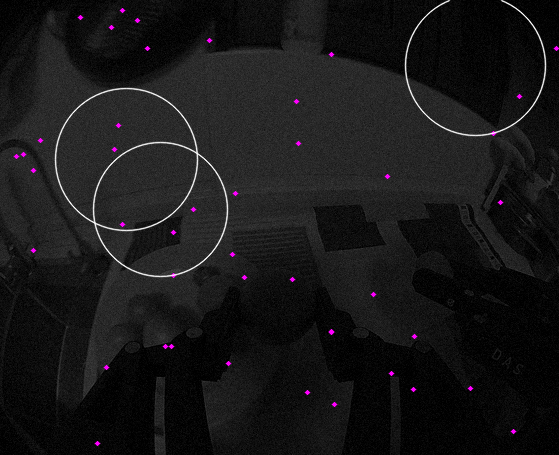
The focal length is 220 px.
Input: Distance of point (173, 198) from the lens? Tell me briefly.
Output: I'd estimate 30 centimeters.
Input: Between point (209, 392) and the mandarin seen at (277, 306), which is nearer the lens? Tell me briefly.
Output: The mandarin seen at (277, 306), by the look of it.
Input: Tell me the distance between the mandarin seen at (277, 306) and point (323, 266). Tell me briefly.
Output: The distance is about 19 centimeters.
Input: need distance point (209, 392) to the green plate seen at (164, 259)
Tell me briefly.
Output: About 17 centimeters apart.
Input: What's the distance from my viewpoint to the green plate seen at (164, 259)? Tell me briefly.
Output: It's about 25 centimeters away.
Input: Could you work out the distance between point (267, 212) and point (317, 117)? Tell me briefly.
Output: I'd say 16 centimeters.
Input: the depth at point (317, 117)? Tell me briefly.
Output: Point (317, 117) sits about 26 centimeters away.
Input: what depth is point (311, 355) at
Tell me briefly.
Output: Approximately 19 centimeters.
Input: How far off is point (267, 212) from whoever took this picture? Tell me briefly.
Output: Looks like 33 centimeters.
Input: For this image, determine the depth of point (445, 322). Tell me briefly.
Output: 21 centimeters from the camera.
